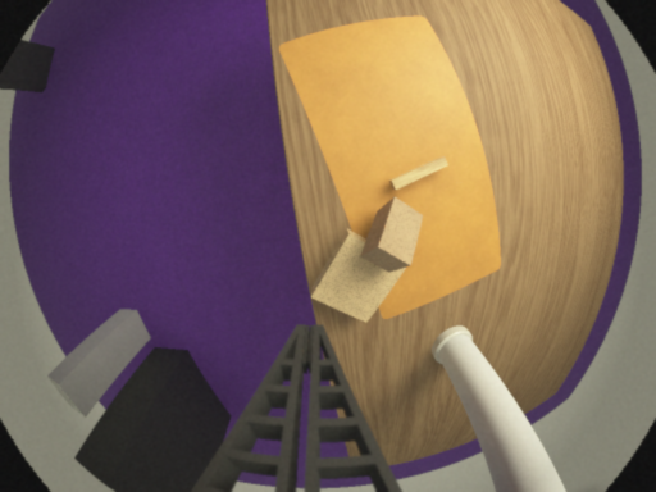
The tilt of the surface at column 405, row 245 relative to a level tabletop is 37 degrees.
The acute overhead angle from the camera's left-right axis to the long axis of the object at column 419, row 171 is 27 degrees.
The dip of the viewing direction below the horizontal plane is 73 degrees.
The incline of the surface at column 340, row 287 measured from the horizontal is 0 degrees.
